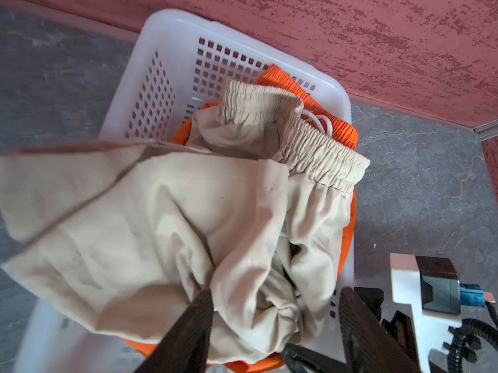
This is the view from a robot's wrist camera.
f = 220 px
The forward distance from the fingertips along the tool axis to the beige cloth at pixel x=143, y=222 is 7 cm.
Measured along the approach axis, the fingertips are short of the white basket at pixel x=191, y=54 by 21 cm.
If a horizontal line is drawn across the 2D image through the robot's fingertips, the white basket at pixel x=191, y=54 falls above it.
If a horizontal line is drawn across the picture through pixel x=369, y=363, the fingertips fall above it.
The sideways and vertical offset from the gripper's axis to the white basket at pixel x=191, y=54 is 9 cm to the left and 9 cm up.
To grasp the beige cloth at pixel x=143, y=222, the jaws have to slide left.
